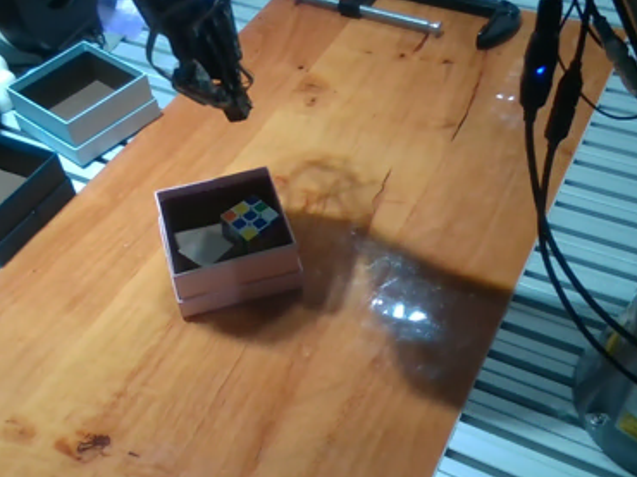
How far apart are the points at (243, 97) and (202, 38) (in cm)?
9.1
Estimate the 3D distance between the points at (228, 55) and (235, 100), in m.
0.045
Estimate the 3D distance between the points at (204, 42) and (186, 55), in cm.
2.5
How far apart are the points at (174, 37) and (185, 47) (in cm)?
1.3
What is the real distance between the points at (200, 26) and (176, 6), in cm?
4.9
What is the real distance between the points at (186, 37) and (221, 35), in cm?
5.2
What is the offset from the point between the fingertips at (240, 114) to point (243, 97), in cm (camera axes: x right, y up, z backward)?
0.5, 1.6, 1.2
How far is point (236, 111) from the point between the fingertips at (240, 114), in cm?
2.1
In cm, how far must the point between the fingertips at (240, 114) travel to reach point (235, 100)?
3.0
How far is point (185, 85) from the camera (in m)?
0.739
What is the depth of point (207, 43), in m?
0.750
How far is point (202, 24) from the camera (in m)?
0.757
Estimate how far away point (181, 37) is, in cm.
72.9
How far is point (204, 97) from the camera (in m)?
0.784
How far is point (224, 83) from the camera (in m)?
0.787
